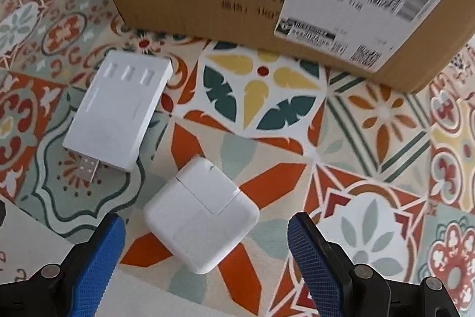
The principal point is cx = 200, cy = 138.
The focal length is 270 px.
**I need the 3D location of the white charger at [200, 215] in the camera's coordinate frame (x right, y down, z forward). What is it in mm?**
(-2, 32, 122)

